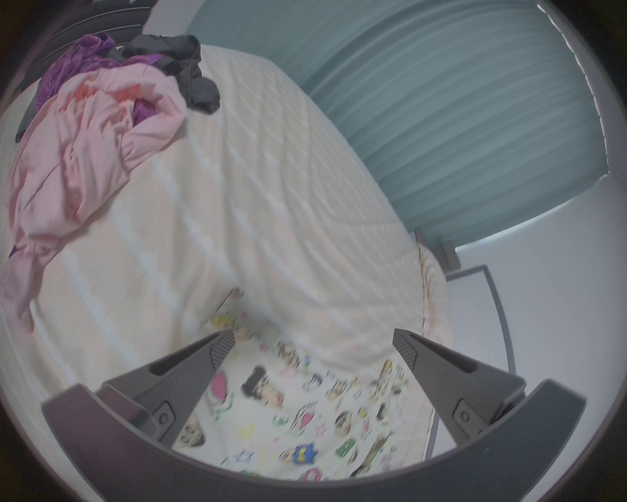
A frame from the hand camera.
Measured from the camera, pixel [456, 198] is 1.020 metres away.
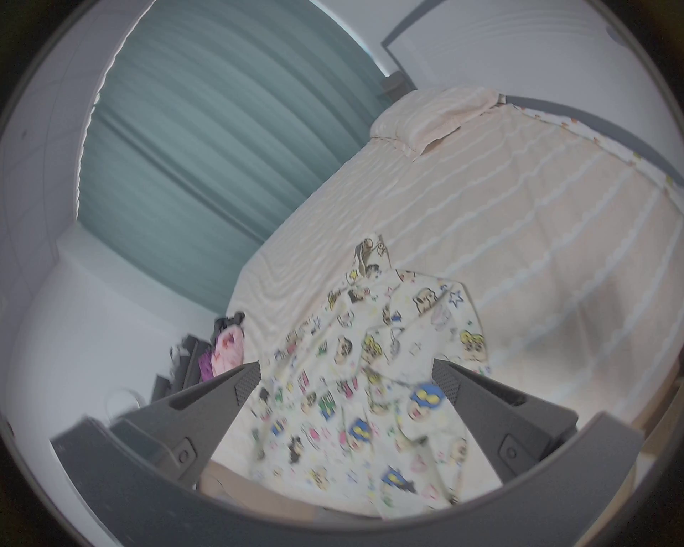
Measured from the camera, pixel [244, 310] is 0.942 metres away.
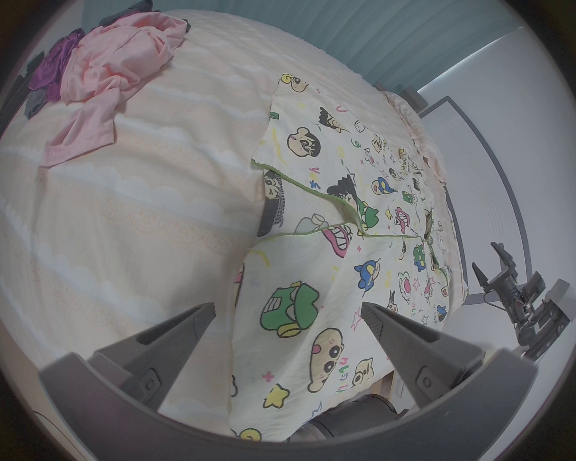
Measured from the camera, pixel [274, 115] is 0.163 metres away.
